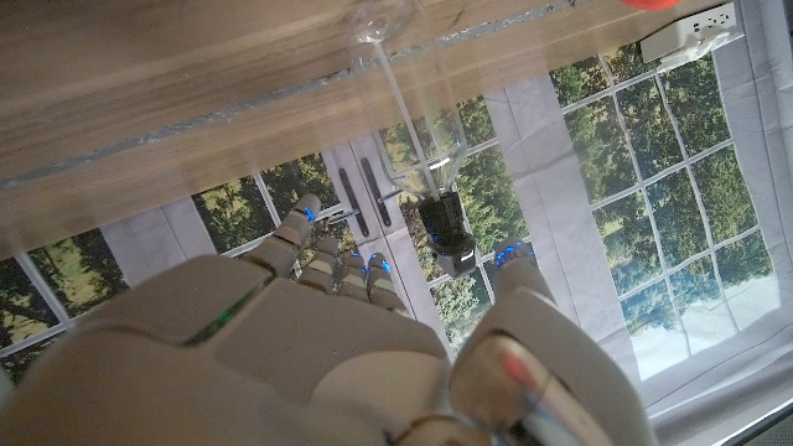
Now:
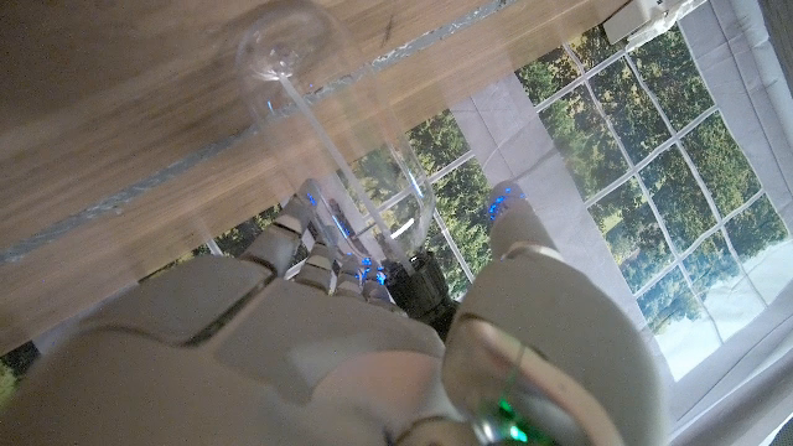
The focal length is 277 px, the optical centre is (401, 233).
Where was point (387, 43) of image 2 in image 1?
[454, 26]
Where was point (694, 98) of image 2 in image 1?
[712, 128]
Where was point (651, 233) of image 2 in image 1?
[646, 245]
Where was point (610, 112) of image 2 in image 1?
[630, 126]
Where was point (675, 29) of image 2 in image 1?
[708, 59]
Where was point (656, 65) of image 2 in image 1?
[683, 90]
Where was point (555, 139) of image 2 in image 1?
[575, 142]
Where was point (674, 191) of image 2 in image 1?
[675, 211]
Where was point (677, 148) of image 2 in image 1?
[686, 172]
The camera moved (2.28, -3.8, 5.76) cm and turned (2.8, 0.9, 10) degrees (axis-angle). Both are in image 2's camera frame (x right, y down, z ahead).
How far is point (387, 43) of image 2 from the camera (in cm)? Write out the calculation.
Match in image 1: (454, 26)
Lens distortion: small, but non-square pixels can throw off triangulation
Depth: about 18.6 cm
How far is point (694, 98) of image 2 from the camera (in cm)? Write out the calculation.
Match in image 1: (712, 128)
Lens distortion: small, but non-square pixels can throw off triangulation
Depth: about 58.5 cm
